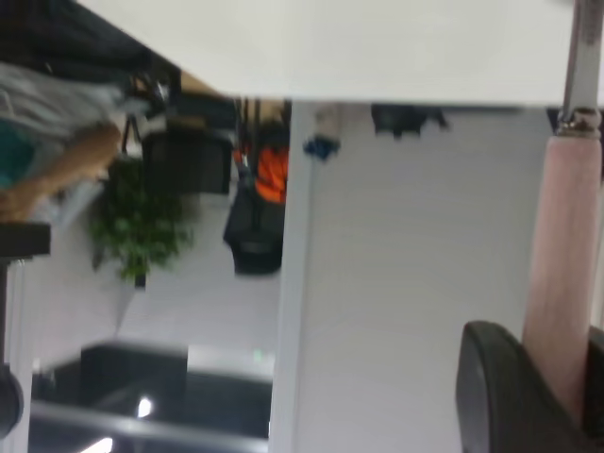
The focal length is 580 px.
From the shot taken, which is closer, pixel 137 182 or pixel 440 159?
pixel 440 159

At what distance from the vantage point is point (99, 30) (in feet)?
3.326

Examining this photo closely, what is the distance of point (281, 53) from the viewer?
1.438ft

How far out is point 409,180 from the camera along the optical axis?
48.11 inches

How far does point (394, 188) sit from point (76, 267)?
292.9 centimetres

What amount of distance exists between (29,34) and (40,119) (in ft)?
0.716

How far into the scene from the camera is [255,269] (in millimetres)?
2685

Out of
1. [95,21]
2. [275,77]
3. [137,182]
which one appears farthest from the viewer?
[137,182]

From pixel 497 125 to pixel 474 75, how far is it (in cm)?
77.0

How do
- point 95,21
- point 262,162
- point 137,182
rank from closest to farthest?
point 95,21 → point 262,162 → point 137,182

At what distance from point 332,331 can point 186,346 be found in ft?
9.351

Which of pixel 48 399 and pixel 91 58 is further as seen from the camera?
pixel 48 399

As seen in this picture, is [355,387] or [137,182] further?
[137,182]

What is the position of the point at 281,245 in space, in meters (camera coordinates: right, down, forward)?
(-0.122, 0.056, 2.627)

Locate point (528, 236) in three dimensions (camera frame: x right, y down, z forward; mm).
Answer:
(445, 6, 1180)

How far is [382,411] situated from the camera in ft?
4.123

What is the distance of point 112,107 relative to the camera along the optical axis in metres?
1.255

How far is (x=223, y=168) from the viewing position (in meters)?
2.286

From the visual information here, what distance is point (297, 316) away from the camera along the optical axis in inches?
50.68

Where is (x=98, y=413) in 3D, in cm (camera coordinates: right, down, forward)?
(-145.7, 125.6, 405.5)

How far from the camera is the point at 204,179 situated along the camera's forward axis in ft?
7.511

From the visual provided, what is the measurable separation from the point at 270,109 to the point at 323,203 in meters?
1.278

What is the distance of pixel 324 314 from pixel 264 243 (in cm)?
135.8
